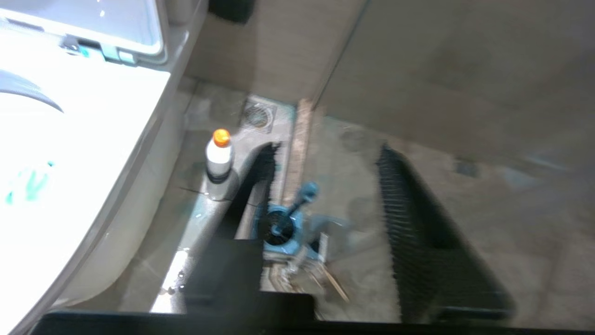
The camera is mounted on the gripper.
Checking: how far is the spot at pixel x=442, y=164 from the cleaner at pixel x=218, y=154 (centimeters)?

Around 77.2 centimeters.

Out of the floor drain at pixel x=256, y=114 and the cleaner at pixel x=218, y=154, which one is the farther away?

The more distant is the floor drain.

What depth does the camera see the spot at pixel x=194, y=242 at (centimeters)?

About 74.7 centimeters.

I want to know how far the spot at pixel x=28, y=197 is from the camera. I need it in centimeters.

Roughly 46.0 centimeters from the viewpoint.

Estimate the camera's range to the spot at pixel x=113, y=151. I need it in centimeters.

I'd estimate 31.4 centimeters.

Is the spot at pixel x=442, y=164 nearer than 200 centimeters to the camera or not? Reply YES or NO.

YES.

